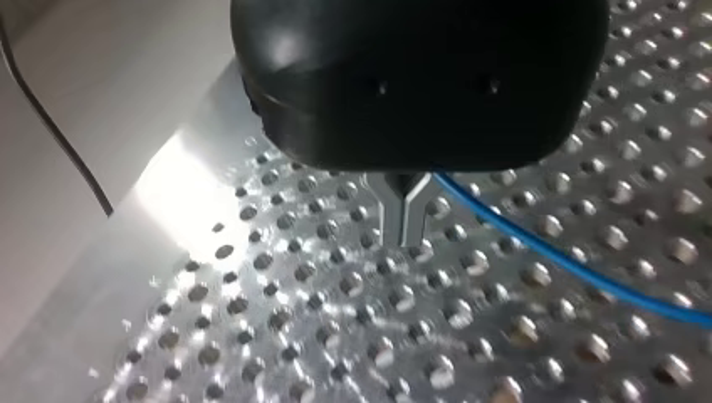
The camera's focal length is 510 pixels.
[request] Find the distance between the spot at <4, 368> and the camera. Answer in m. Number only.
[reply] 0.21
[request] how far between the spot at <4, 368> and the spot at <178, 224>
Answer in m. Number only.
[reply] 0.09
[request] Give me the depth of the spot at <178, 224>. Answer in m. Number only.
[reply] 0.23
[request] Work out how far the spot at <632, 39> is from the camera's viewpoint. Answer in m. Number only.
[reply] 0.22
